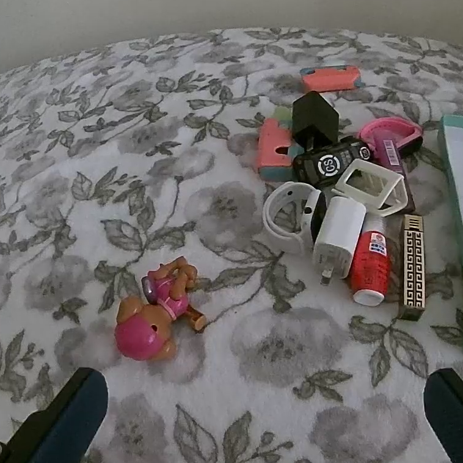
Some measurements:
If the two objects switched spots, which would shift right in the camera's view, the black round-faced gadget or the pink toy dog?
the pink toy dog
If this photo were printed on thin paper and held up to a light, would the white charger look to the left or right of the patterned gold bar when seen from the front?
left
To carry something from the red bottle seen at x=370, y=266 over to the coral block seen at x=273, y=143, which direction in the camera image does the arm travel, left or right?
left
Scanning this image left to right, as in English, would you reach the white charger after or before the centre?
after
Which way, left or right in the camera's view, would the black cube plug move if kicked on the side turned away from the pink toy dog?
left
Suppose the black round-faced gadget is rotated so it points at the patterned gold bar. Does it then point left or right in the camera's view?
right
